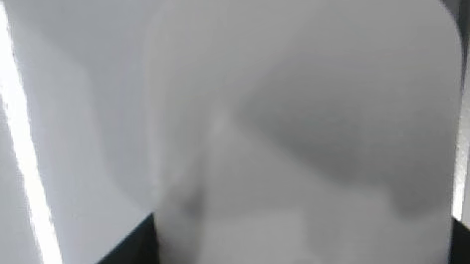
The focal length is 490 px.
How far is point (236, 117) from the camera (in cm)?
9.5
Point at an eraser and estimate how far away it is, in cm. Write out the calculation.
Pixel: (303, 168)
Edges: (156, 186), (451, 186)
Apparent span = 451 - 156 = 295 px
Physical span ~ 5.9 cm
Distance from the camera = focal length * physical span / apparent span = 490 * 5.9 / 295 = 9.8 cm
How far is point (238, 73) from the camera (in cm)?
9.3
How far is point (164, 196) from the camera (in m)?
0.100
